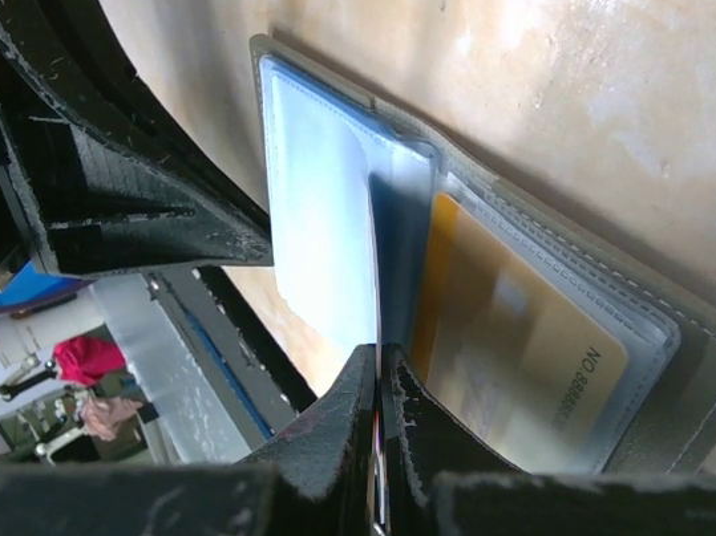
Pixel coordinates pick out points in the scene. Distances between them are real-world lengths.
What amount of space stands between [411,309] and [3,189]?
5.80 inches

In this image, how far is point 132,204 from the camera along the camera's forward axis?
0.702 ft

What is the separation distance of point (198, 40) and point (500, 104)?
15.6 centimetres

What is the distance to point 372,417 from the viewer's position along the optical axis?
0.329 ft

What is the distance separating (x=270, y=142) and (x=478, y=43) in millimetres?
83

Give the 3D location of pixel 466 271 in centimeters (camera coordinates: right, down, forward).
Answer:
(2.5, 0.1, 13.2)

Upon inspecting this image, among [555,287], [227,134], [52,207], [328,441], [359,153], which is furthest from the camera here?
[227,134]

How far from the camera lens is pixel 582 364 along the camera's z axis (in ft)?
0.37

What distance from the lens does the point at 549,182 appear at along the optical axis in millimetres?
111

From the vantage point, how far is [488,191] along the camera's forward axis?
0.393ft

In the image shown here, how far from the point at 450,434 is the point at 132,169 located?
161 millimetres

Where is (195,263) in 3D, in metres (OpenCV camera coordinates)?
(-0.062, -0.002, 0.227)

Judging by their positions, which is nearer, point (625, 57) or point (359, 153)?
point (625, 57)

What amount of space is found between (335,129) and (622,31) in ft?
0.25

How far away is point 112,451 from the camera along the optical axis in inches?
134.62

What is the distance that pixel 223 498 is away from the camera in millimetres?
33

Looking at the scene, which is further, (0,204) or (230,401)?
(230,401)

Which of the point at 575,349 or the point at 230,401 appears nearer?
the point at 575,349

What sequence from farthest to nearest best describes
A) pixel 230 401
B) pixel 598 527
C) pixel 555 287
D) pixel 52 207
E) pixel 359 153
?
pixel 230 401 > pixel 52 207 > pixel 359 153 > pixel 555 287 > pixel 598 527

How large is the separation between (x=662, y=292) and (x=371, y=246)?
0.07 m

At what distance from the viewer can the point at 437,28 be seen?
0.397 ft

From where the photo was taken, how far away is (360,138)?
0.14 meters

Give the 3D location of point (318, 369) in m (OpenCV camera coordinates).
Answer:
(-0.017, 0.046, 0.260)
